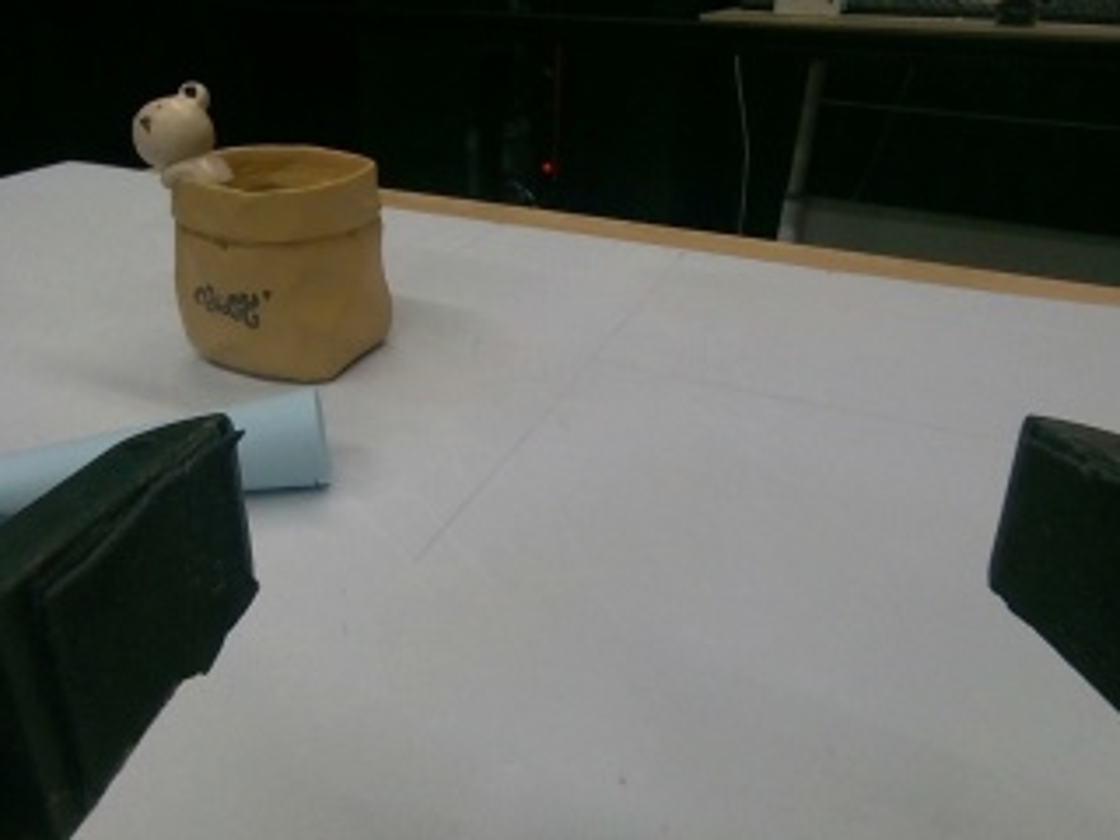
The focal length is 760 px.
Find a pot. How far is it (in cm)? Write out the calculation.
Location: (281, 264)
Opposite edges: (175, 270), (381, 261)
Size in pixels = sqrt((381 - 175)**2 + (270 - 261)**2) = 206 px
Actual size ~ 7.8 cm
Depth = focal length * actual size / size in pixels = 760 * 7.8 / 206 = 28.8 cm
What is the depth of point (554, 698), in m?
0.175
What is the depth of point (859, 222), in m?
1.623
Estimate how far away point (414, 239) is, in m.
0.457
